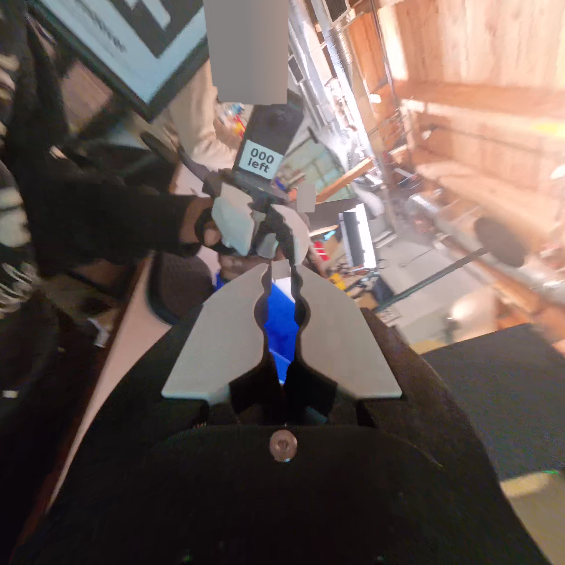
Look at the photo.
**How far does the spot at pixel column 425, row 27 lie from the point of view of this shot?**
Approx. 3.09 m

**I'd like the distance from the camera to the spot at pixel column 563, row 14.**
Approx. 1.90 m

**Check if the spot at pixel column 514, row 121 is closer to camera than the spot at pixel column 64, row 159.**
No

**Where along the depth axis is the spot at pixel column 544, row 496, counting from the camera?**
Approx. 1.47 m

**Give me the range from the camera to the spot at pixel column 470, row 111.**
Approx. 2.72 m

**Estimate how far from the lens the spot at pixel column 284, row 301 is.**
Approx. 0.59 m

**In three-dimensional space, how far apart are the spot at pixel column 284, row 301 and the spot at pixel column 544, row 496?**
Approx. 2.24 m

